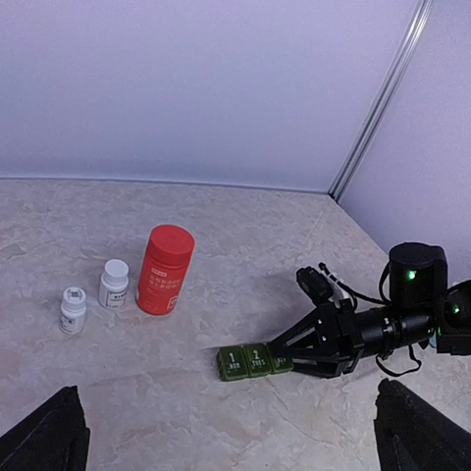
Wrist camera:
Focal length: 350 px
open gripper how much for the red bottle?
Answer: Close to 5 centimeters.
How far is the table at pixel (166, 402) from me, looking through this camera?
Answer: Somewhere near 33 centimeters.
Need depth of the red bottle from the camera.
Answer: Looks like 38 centimeters.
